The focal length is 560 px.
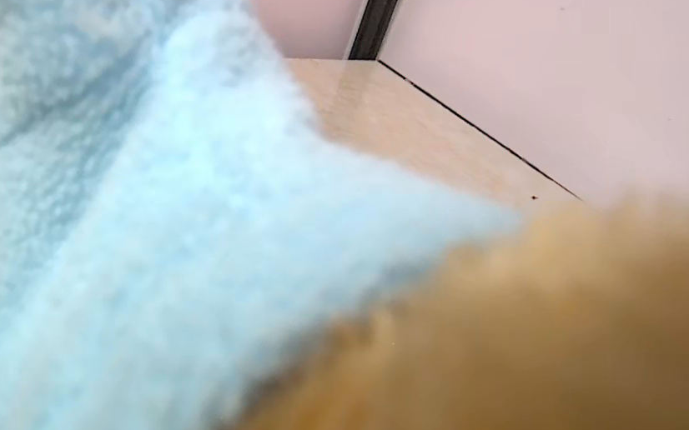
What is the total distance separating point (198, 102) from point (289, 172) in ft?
0.04

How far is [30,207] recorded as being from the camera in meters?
0.06

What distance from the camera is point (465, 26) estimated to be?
0.82m

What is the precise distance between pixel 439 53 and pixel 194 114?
82.5 cm

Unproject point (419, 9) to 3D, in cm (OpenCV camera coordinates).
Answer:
(9.3, -27.2, 86.9)

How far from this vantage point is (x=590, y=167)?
0.72m

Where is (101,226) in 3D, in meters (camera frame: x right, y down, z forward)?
(-0.025, 0.001, 0.055)

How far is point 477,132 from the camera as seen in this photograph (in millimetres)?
758

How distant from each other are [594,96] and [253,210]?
71.8 cm

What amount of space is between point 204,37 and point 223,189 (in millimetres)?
18

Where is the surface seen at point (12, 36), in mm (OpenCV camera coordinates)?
(-35, -18, 53)

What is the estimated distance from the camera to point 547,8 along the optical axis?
74.4 cm

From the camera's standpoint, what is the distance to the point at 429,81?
2.822 ft

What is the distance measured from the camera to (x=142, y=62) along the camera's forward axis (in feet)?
0.19

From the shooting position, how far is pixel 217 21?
0.06 m

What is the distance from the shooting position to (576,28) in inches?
28.50
